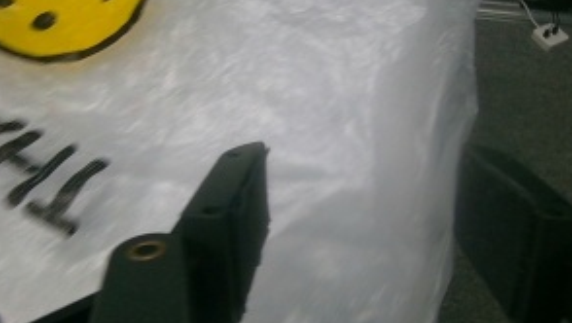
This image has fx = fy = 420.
How far is the surface at [207, 215] from the surface at [30, 158] in cm? Round it. Write numbers in words.
Eleven centimetres.
If I'm looking through this camera, how far away is the surface at [63, 74] in cm? Round it. Write numbers in words.
Seventeen centimetres.
Hey, which is nearer the camera, the surface at [532, 109] or the surface at [30, 158]?
The surface at [30, 158].
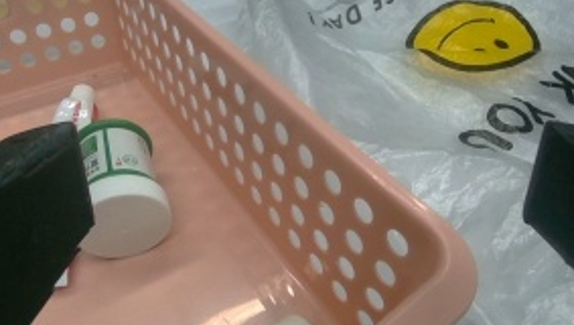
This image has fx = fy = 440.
How far is the surface at [546, 108] from the surface at [151, 198] in cm? Round it. Write numbers in words.
Twenty-six centimetres.
If I'm looking through this camera, how far away is the surface at [151, 198] in cm? Round it. Write numbers in words.
Eighteen centimetres.
Hey, which is nearer the camera, the surface at [151, 41] or the surface at [106, 84]?
The surface at [151, 41].
